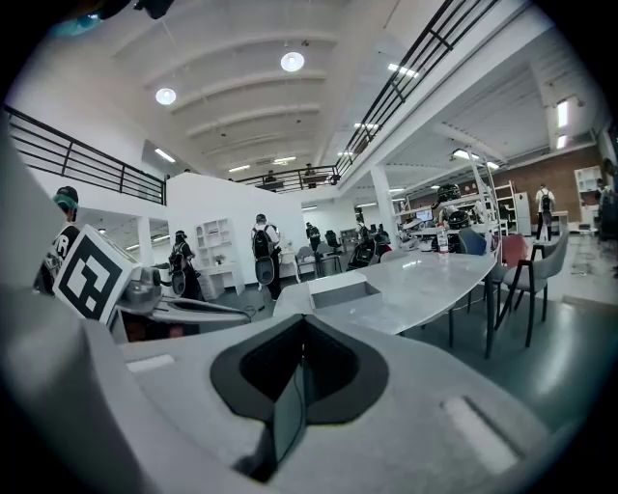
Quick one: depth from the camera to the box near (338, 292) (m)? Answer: 0.58 m.
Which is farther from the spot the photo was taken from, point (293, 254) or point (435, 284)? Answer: Point (293, 254).
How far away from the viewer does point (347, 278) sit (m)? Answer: 0.64 m.
